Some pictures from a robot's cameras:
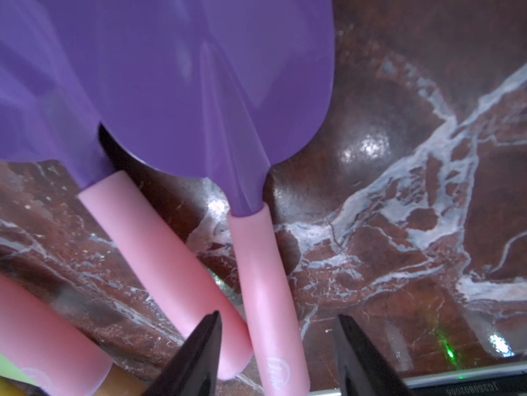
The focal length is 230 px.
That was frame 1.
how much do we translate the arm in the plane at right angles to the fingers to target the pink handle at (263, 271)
Left 1 centimetre / up 2 centimetres.
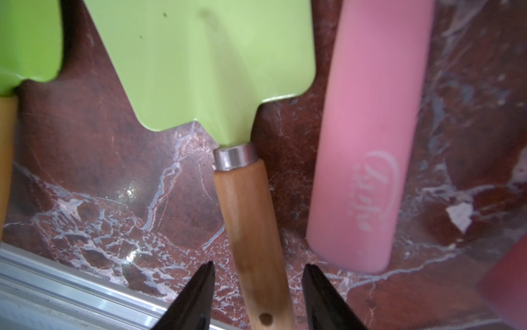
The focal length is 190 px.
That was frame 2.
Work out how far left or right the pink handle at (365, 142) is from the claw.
Right 3 centimetres.
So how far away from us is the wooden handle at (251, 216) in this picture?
7 centimetres.
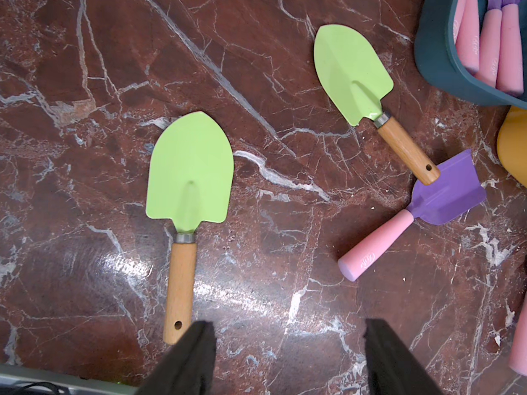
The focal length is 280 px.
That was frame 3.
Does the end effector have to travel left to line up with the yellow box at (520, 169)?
No.
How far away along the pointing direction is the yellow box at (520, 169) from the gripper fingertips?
25 centimetres.
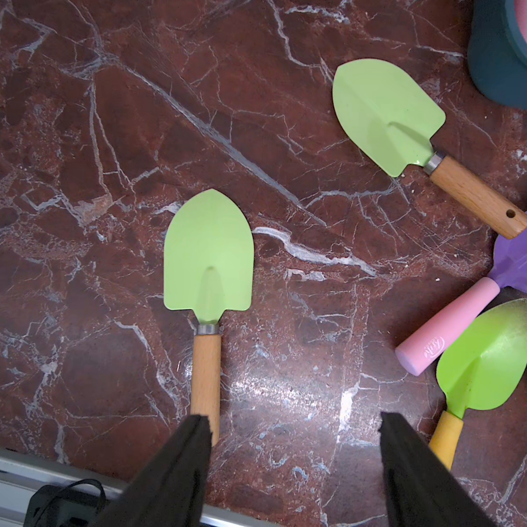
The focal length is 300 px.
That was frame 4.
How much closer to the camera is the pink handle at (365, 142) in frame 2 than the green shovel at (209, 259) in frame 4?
20 centimetres.
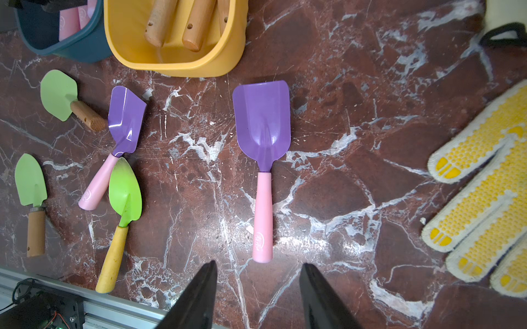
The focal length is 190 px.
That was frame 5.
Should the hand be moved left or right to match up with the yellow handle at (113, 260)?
Left.
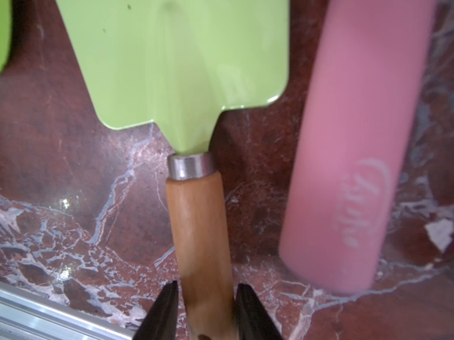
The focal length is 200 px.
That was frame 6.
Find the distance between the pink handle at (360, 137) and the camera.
5 centimetres.
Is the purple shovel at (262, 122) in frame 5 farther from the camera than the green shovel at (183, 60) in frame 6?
Yes.
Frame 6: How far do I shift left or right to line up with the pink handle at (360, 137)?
Right 4 centimetres.
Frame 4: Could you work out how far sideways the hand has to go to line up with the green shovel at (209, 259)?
Left 7 centimetres.
